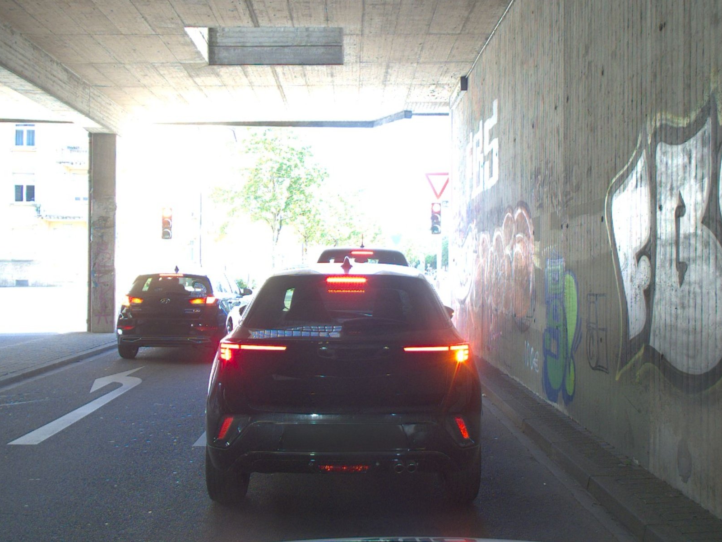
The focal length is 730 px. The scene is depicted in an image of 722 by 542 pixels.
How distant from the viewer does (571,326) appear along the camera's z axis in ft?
23.6

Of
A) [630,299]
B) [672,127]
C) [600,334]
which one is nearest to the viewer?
[672,127]

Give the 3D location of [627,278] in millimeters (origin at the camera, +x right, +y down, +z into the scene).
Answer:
(2132, 53, 5781)

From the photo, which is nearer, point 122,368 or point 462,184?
point 122,368

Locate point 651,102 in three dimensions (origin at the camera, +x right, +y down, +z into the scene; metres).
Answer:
(2.16, -1.19, 5.35)

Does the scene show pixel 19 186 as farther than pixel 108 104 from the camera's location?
Yes

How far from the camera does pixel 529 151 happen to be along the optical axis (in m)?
9.00

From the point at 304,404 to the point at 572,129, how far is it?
4372mm

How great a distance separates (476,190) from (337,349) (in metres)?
8.77

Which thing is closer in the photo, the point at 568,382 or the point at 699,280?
the point at 699,280

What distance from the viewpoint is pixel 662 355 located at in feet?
16.9

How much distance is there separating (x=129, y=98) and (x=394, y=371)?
1231 cm

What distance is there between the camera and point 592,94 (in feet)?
21.9

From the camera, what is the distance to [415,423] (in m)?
4.20

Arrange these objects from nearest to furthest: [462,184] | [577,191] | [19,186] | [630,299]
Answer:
[630,299] < [577,191] < [462,184] < [19,186]

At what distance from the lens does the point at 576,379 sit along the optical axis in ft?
23.1

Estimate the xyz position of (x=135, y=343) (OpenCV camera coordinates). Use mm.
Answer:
(-3538, 1089, 11536)

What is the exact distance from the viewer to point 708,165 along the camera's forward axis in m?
4.49

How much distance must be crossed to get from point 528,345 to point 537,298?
2.33 ft

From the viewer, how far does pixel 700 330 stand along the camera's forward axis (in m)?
4.59

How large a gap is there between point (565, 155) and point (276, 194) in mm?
47304

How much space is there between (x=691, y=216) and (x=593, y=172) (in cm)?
204

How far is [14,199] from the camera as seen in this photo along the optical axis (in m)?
47.5
